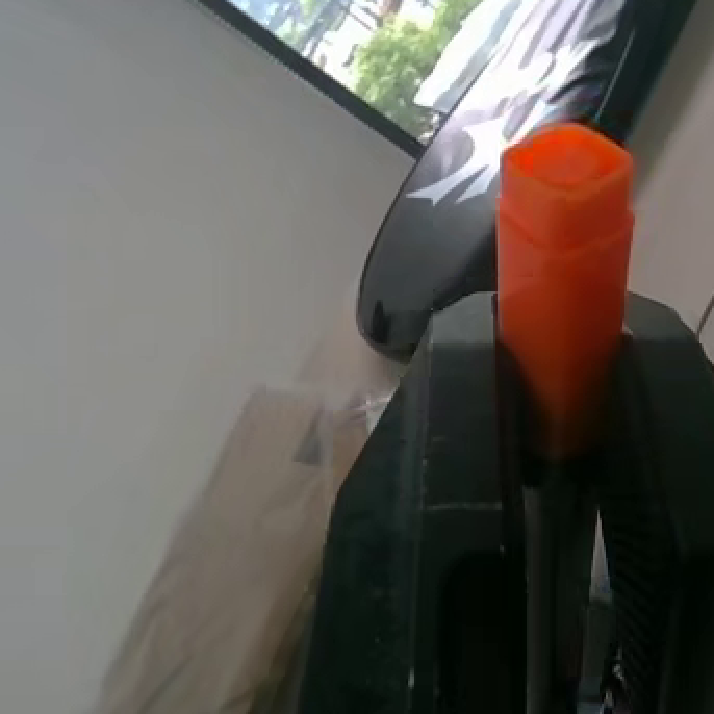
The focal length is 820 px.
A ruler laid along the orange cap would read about 3.2 cm.
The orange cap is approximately 1.2 cm in width.
